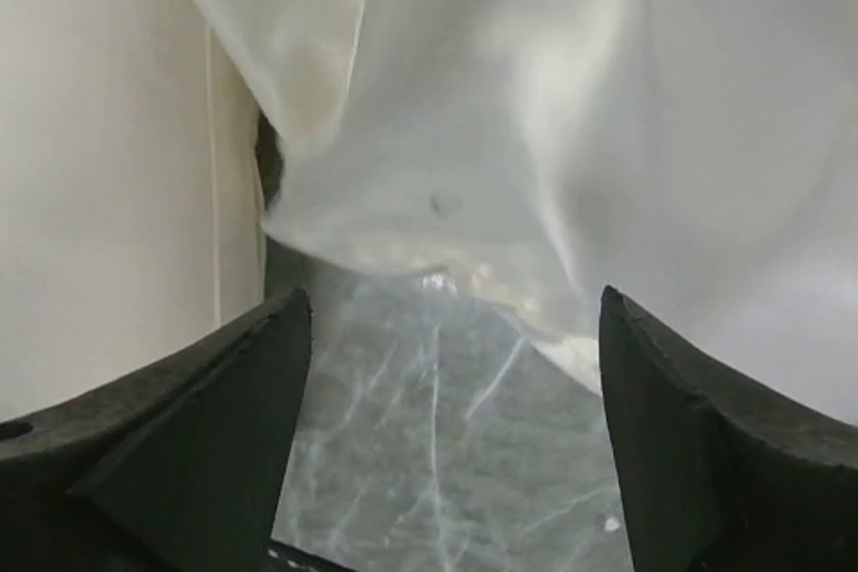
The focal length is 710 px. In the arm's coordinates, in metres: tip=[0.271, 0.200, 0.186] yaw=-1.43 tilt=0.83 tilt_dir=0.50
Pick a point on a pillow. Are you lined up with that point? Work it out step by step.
Pillow: pixel (76, 205)
Where the gripper would land, going straight down: (594, 232)
Error right in the picture ≈ -0.210 m
Error up in the picture ≈ 0.010 m
Picture right, in the arm's axes = (cos(yaw), sin(yaw)) = (cos(-1.43), sin(-1.43)) = (0.140, -0.990)
Picture up, in the arm's axes = (-sin(yaw), cos(yaw)) = (0.990, 0.140)
Move = error right · picture right + error up · picture up = -0.210 · (0.140, -0.990) + 0.010 · (0.990, 0.140) = (-0.020, 0.209) m
New position = tip + move = (0.271, 0.200) + (-0.020, 0.209) = (0.251, 0.409) m
Length of the move = √((-0.020)² + 0.209²) = 0.210 m
Lined up (within 0.02 m)? 0.210 ≥ 0.02, so no
